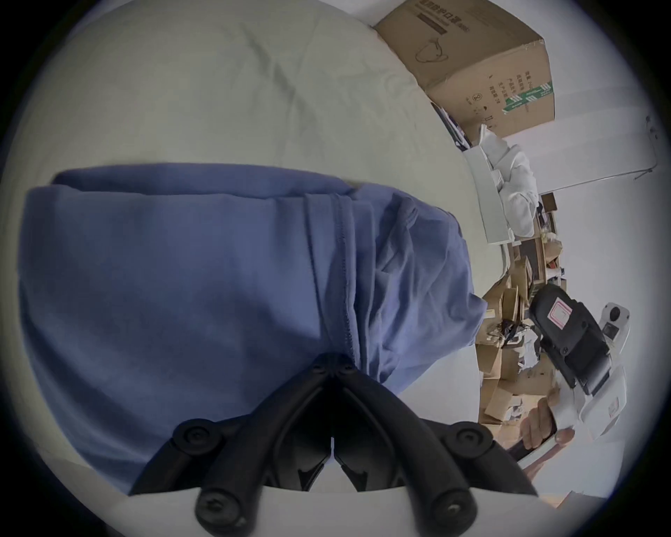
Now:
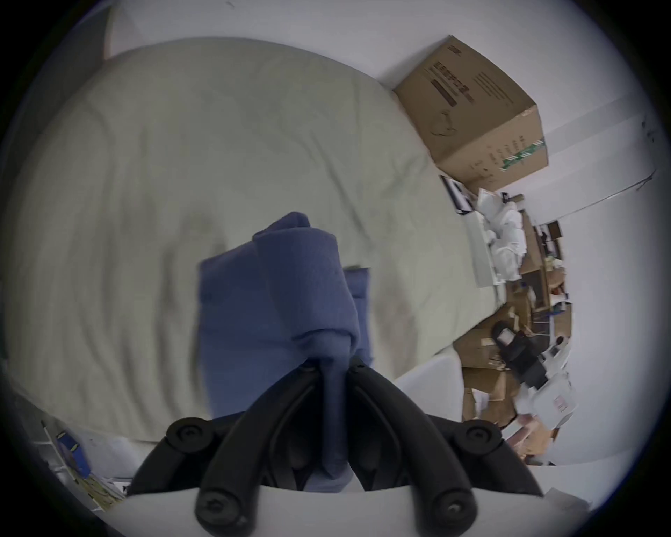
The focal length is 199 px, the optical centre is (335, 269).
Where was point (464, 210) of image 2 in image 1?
[464, 146]
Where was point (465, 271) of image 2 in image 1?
[473, 216]
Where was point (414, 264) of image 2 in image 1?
[404, 178]
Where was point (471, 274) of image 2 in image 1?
[480, 224]
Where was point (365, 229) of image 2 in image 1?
[302, 100]
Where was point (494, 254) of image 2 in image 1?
[505, 201]
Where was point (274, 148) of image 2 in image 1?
out of view
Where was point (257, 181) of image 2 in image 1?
out of view
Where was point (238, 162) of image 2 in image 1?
out of view
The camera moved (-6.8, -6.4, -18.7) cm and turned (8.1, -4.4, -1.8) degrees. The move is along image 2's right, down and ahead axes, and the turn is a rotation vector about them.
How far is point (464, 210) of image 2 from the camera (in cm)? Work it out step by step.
In image 1: (464, 146)
Lens distortion: too large to triangulate
Estimated depth ≈ 63.1 cm
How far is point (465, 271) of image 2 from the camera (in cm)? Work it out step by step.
In image 1: (473, 216)
Lens distortion: too large to triangulate
Estimated depth ≈ 54.7 cm
